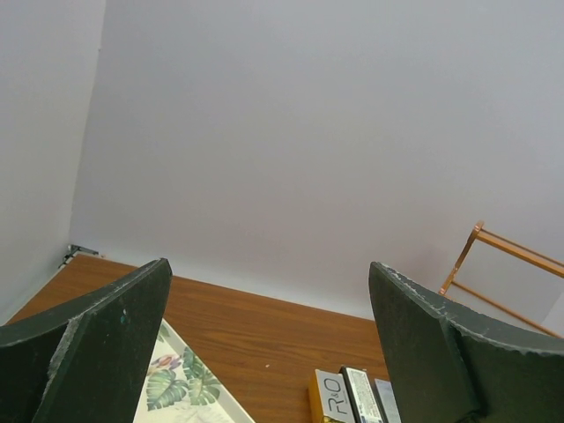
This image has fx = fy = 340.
Could you estimate how far the point at (69, 365) is from the camera? Round it. Tell me briefly. 8 centimeters from the camera.
Say the depth of the point at (151, 85). Round it. Tell me briefly. Maybe 63 centimeters.
What's the depth to the point at (538, 159)? Round it. Tell me briefly. Somewhere near 75 centimeters.
How far is the point at (151, 85) located from the point at (69, 365)? Round it. Tell me briefly. approx 65 centimeters
